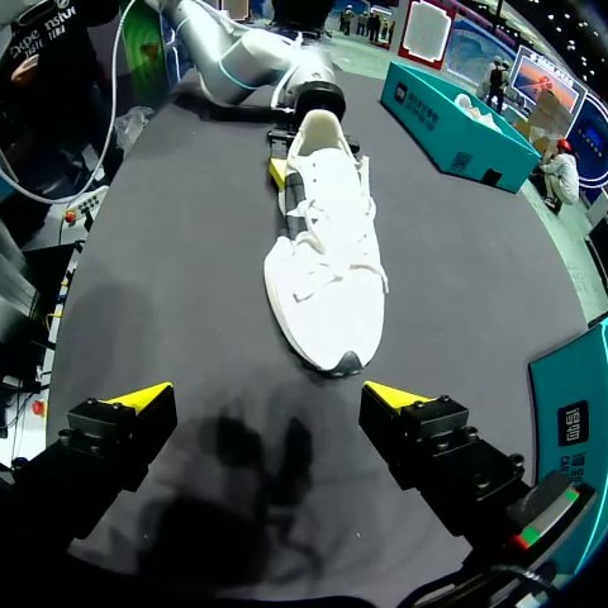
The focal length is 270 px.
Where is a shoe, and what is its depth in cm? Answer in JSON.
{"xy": [326, 275], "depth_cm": 21.6}
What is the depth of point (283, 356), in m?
0.25
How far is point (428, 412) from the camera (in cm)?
6.9
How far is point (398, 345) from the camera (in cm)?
25.3
